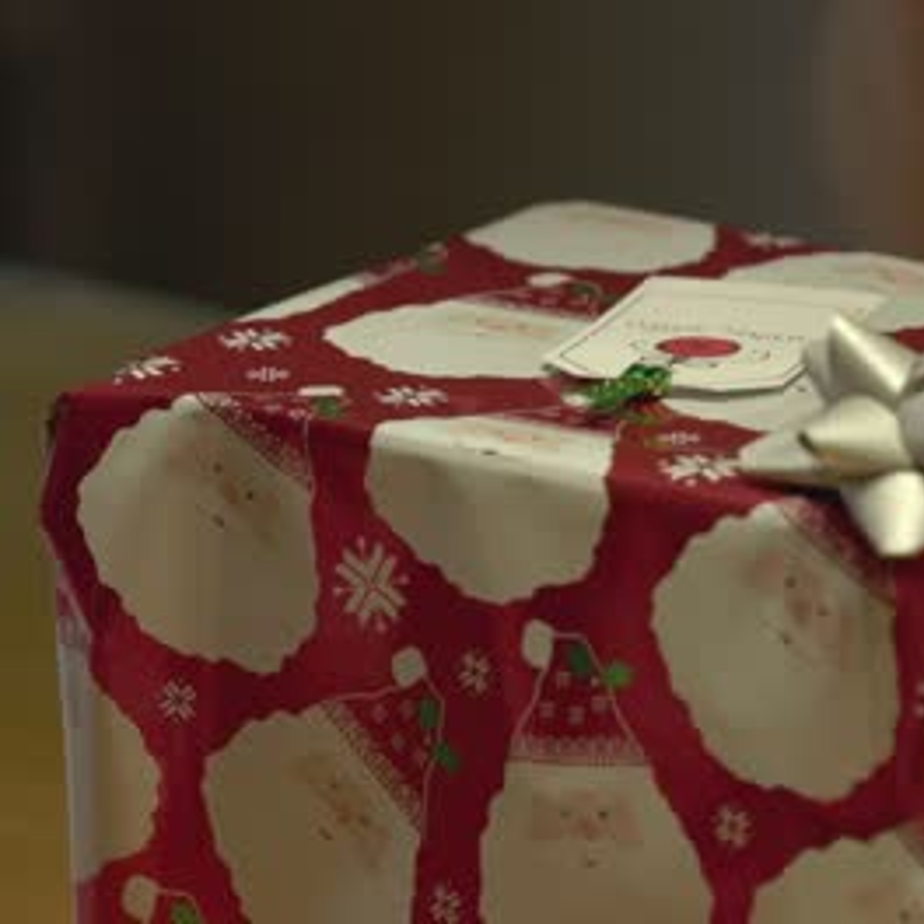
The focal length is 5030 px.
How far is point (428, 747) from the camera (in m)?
1.090
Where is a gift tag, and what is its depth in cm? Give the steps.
Position in the image: (708, 334)
Edges: (547, 355), (880, 302)
Apparent size = √((880 − 547)² + (355 − 302)²) = 337 px
Actual size ≈ 7.6 cm
Distance from the camera = focal length × actual size ÷ apparent size = 5030 × 7.6 ÷ 337 = 113.4 cm
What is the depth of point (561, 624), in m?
1.064
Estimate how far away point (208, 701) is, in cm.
112.3
